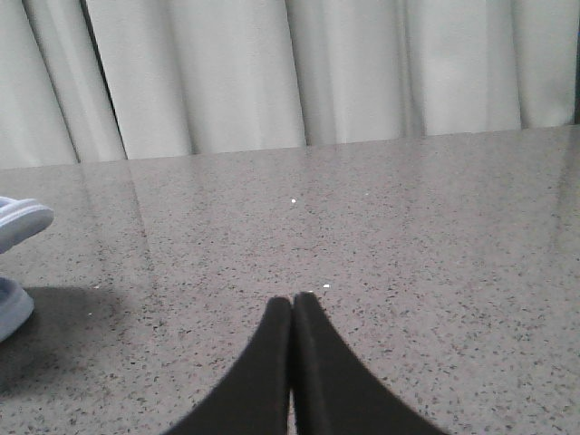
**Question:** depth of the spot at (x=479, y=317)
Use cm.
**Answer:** roughly 25.0 centimeters

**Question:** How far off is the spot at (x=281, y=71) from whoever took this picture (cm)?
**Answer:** roughly 58.7 centimeters

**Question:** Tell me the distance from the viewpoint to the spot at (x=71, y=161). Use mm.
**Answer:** roughly 658 millimeters

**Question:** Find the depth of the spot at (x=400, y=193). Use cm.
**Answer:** roughly 43.0 centimeters

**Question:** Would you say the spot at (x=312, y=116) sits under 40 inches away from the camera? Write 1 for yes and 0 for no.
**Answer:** 1

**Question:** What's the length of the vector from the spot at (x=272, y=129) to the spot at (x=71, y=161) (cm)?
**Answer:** roughly 30.3 centimeters

